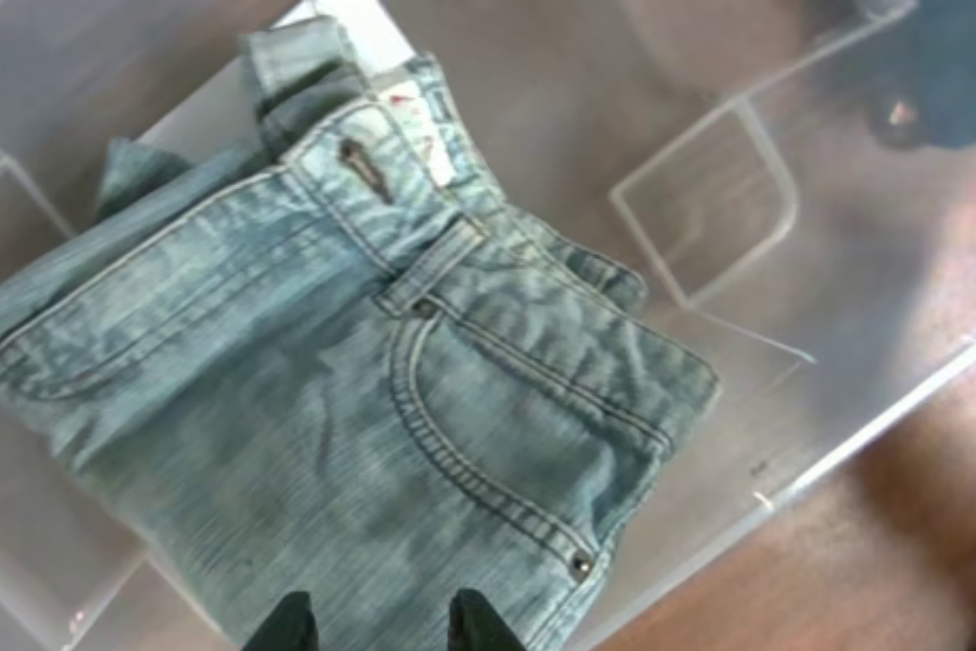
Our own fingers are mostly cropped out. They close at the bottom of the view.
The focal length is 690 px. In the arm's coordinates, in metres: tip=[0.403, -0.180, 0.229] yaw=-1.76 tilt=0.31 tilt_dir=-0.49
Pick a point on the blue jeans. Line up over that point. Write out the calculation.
Blue jeans: at (342, 378)
Where the gripper would land: (346, 407)
Offset right in the image ≈ -0.001 m
Offset up in the image ≈ 0.010 m
Image right, in the arm's axes = (cos(yaw), sin(yaw)) = (cos(-1.76), sin(-1.76)) = (-0.188, -0.982)
Image up, in the arm's axes = (-sin(yaw), cos(yaw)) = (0.982, -0.188)
Move = offset right * image right + offset up * image up = -0.001 * (-0.188, -0.982) + 0.010 * (0.982, -0.188) = (0.010, -0.001) m
Target = tip + move = (0.403, -0.180) + (0.010, -0.001) = (0.413, -0.181) m
Distance to move = sqrt(0.010^2 + (-0.001)^2) = 0.010 m
Lined up before moving (within 0.02 m)? 0.010 < 0.02, so yes
